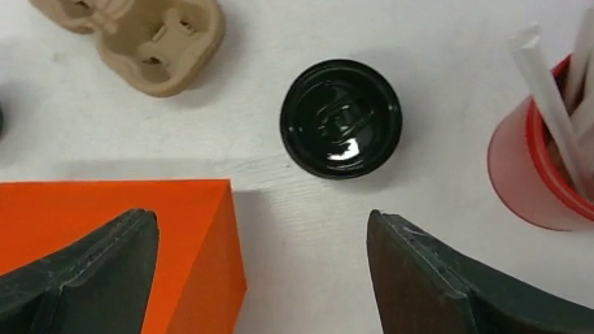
- What does the round black plastic lid measure across? In cm, please. Leave out the unit.
= 9.1
- Seen from the camera, which is farther off, the round black plastic lid or the red cup?
= round black plastic lid
